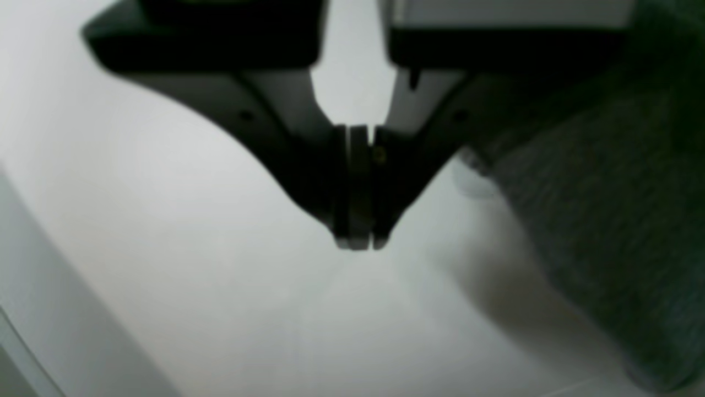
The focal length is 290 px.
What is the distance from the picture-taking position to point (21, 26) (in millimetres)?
270

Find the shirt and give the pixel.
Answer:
(606, 232)
